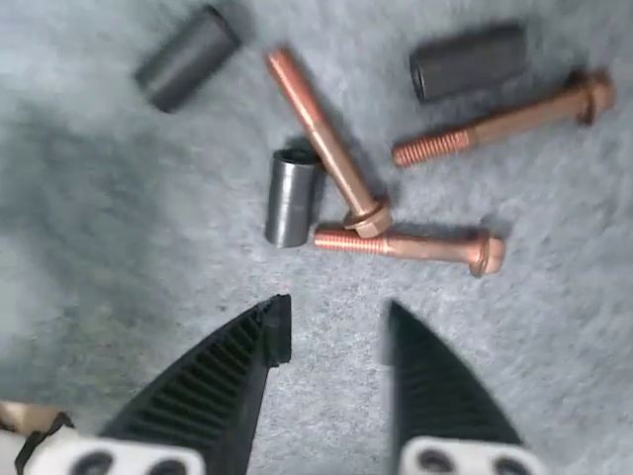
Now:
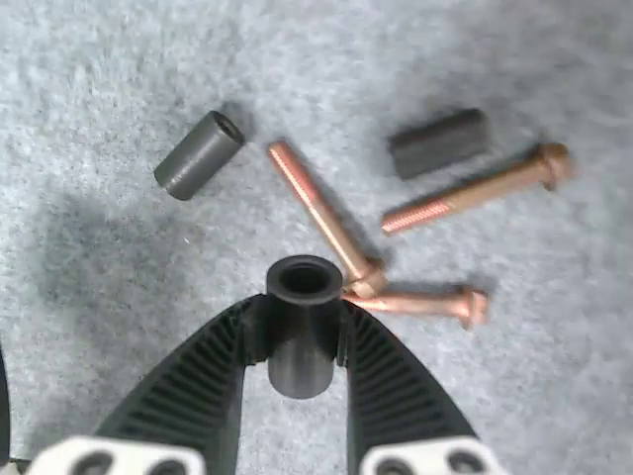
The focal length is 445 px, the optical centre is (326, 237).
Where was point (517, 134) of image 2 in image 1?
[554, 56]
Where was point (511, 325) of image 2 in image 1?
[522, 274]
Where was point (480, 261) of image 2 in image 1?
[496, 203]
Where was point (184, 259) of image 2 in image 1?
[164, 184]
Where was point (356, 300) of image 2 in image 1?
[357, 240]
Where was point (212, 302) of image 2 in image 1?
[195, 236]
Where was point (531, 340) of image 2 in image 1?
[541, 291]
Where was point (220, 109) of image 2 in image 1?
[214, 4]
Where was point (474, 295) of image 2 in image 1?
[490, 241]
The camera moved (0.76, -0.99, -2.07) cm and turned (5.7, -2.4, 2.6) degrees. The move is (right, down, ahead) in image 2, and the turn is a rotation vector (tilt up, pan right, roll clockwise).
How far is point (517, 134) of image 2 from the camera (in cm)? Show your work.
In image 1: (554, 56)
Lens distortion: small
Corrected for the turn = (554, 56) rotated by (-5.7, 2.4, -2.6) degrees = (562, 92)
Shift in x = 562 - 517 = 45 px
Pixels from centre = 562 - 326 = 236 px
Depth = (focal length · move right - pixels from centre · move ahead) / shift = (445 · 0.76 - 236 · (-2.07)) / 45 = (338.2 - (-488.52)) / 45 = 826.72 / 45 = 18.4 cm
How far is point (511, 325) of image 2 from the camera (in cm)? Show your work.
In image 1: (522, 274)
Lens distortion: small
Corrected for the turn = (522, 274) rotated by (-5.7, 2.4, -2.6) degrees = (550, 311)
Shift in x = 550 - 511 = 39 px
Pixels from centre = 550 - 326 = 224 px
Depth = (focal length · move right - pixels from centre · move ahead) / shift = (445 · 0.76 - 224 · (-2.07)) / 39 = (338.2 - (-463.68)) / 39 = 801.88 / 39 = 20.6 cm
